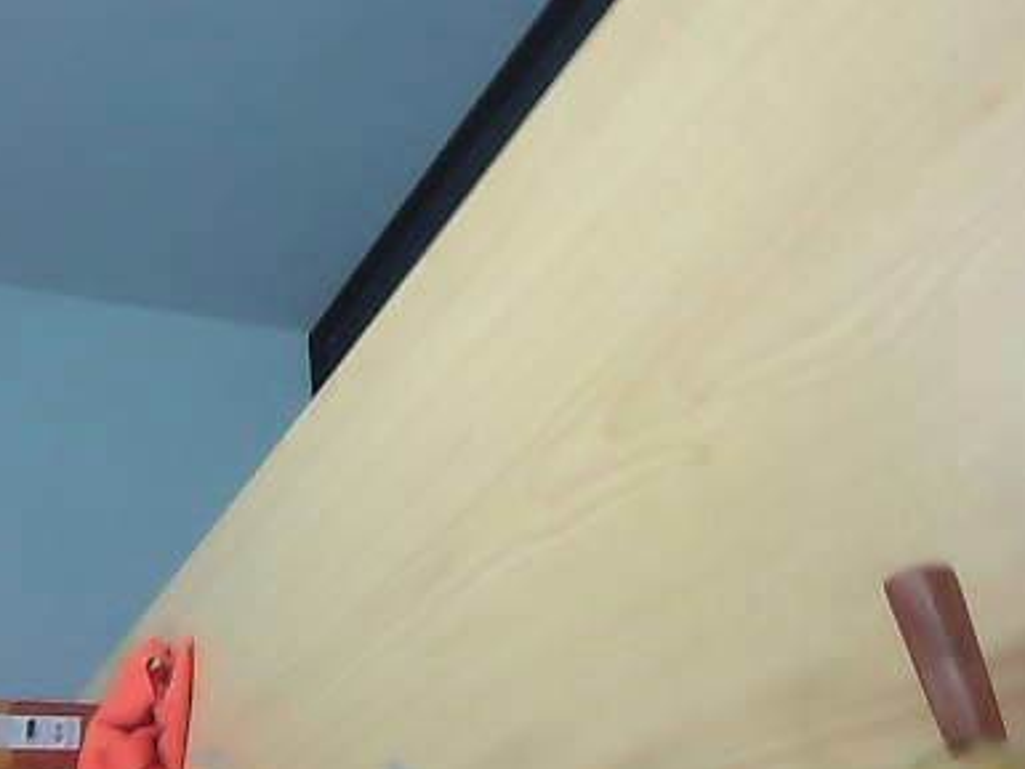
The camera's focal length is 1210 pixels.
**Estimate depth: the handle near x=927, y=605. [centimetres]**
31.6 centimetres

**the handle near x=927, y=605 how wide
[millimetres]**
16 millimetres

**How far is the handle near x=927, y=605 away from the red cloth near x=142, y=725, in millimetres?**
848 millimetres

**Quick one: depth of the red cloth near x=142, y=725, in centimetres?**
103.3 centimetres

